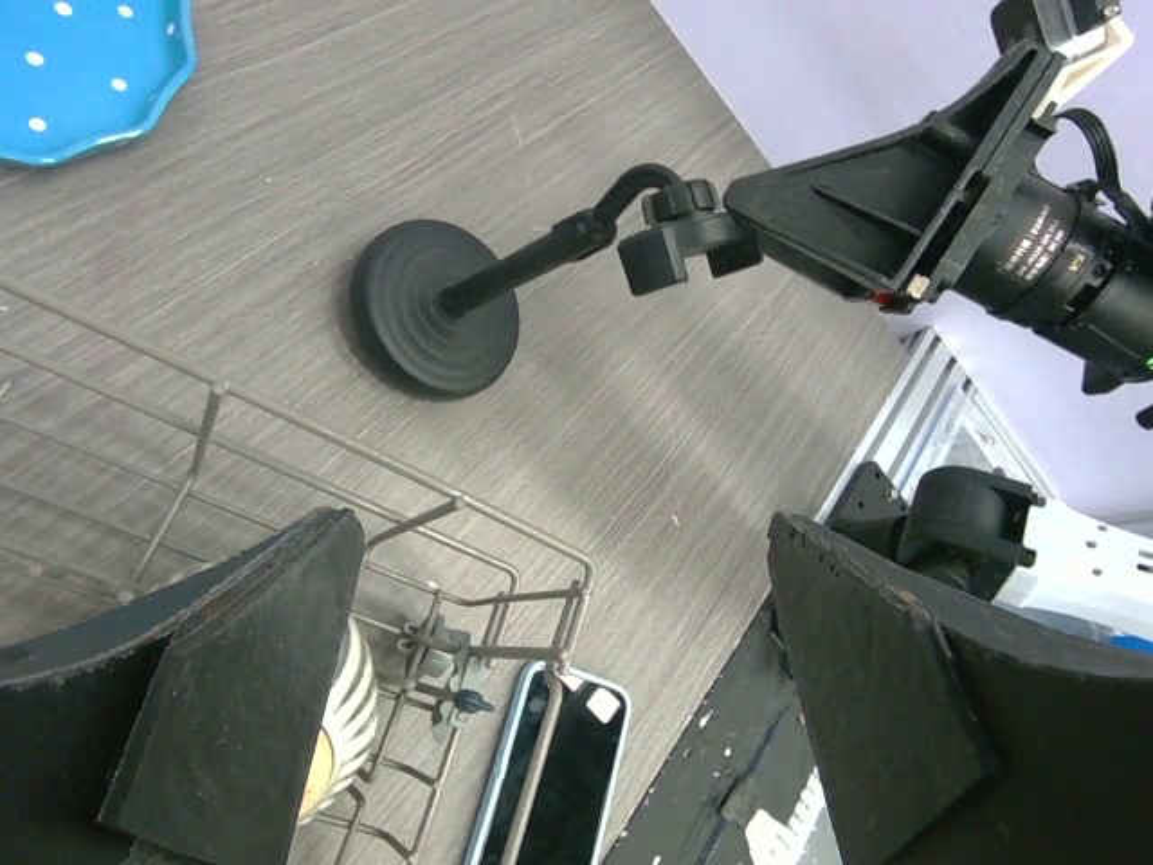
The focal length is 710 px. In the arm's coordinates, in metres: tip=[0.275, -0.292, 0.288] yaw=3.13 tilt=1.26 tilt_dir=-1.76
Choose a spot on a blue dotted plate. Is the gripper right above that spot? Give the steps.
Blue dotted plate: pixel (94, 71)
Where the gripper would land: (319, 621)
Offset right in the picture: about -0.152 m
Offset up in the picture: about 0.280 m
Picture right, in the arm's axes = (cos(yaw), sin(yaw)) = (cos(3.13), sin(3.13)) = (-1.000, 0.012)
Picture up, in the arm's axes = (-sin(yaw), cos(yaw)) = (-0.012, -1.000)
Move = offset right * picture right + offset up * picture up = -0.152 * (-1.000, 0.012) + 0.280 * (-0.012, -1.000) = (0.149, -0.282) m
Target = tip + move = (0.275, -0.292) + (0.149, -0.282) = (0.424, -0.574) m
Distance to move = sqrt(0.149^2 + (-0.282)^2) = 0.319 m
Lined up (within 0.02 m)? 0.319 >= 0.02, so no
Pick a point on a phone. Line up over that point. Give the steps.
Phone: pixel (582, 764)
Where the gripper would land: (319, 621)
Offset right in the picture: about 0.156 m
Offset up in the picture: about -0.077 m
Picture right, in the arm's axes = (cos(yaw), sin(yaw)) = (cos(3.13), sin(3.13)) = (-1.000, 0.012)
Picture up, in the arm's axes = (-sin(yaw), cos(yaw)) = (-0.012, -1.000)
Move = offset right * picture right + offset up * picture up = 0.156 * (-1.000, 0.012) + (-0.077) * (-0.012, -1.000) = (-0.155, 0.079) m
Target = tip + move = (0.275, -0.292) + (-0.155, 0.079) = (0.120, -0.213) m
Distance to move = sqrt((-0.155)^2 + 0.079^2) = 0.174 m
Lined up to begin with (within 0.02 m)? 0.174 >= 0.02, so no
